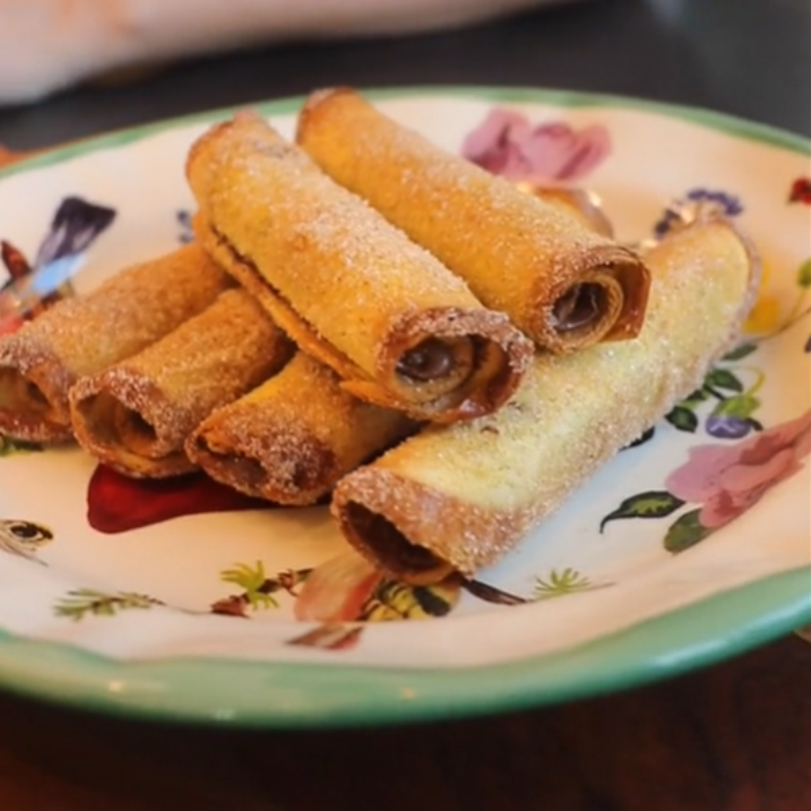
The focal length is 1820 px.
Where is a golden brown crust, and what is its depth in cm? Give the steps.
Position in the image: (552, 423)
Endpoints: (369, 557), (758, 261)
Apparent span = √((758 − 369)² + (557 − 261)²) = 489 px
True span ≈ 10.5 cm
Depth = focal length × true span ÷ apparent span = 1820 × 10.5 ÷ 489 = 39.1 cm
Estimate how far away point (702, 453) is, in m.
0.42
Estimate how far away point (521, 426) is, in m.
0.39
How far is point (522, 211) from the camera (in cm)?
42.0
